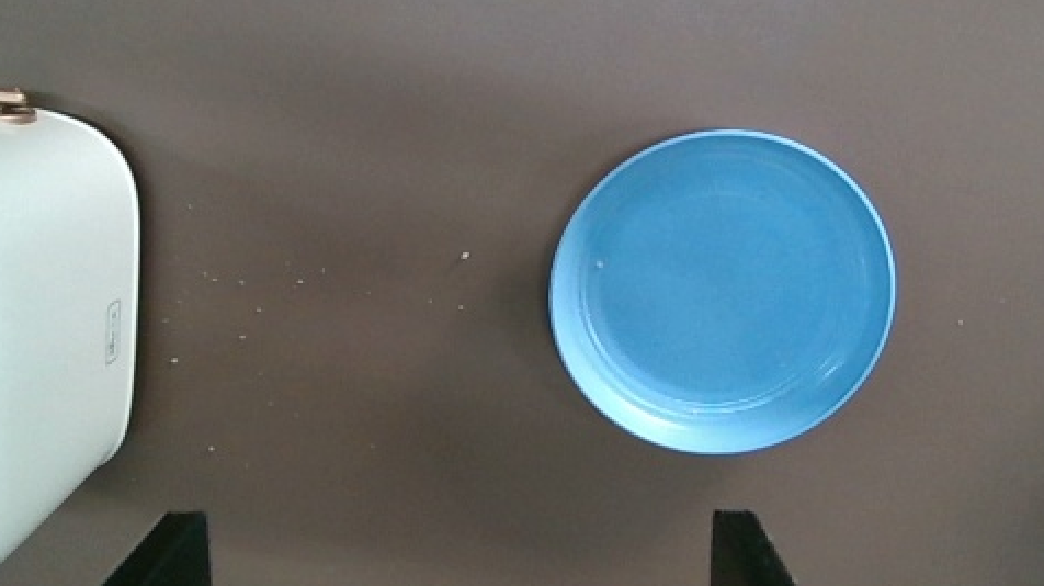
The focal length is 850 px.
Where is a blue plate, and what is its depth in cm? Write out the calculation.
Pixel: (722, 275)
Endpoints: (551, 291), (893, 291)
Span in the image = 893 - 551 = 342 px
Actual span: about 19.6 cm
Depth = focal length * actual span / span in the image = 850 * 19.6 / 342 = 48.7 cm
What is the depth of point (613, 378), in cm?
51.8
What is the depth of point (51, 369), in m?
0.428
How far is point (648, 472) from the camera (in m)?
0.548
